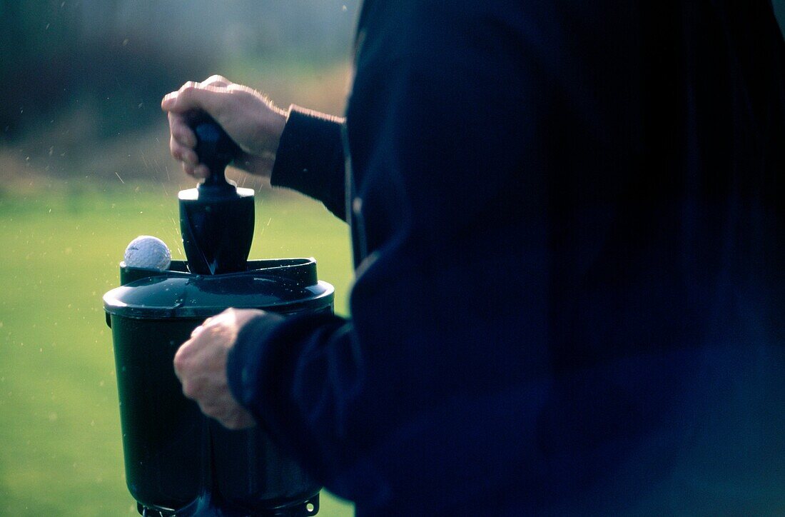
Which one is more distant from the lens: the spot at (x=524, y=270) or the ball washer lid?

The ball washer lid

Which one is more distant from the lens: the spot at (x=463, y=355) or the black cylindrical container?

The black cylindrical container

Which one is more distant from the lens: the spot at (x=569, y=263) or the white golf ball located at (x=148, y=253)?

The white golf ball located at (x=148, y=253)

